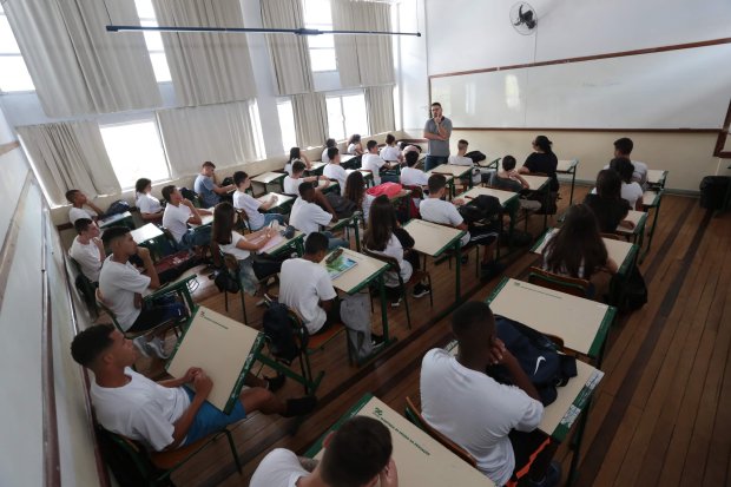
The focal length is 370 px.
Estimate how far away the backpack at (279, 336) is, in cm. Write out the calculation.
Endpoints: (270, 301), (290, 363)
Physical size ~ 40.9 cm
Size in pixels = sqrt((290 - 270)**2 + (363 - 301)**2) = 65 px
Distance = focal length * physical size / size in pixels = 370 * 40.9 / 65 = 232.8 cm
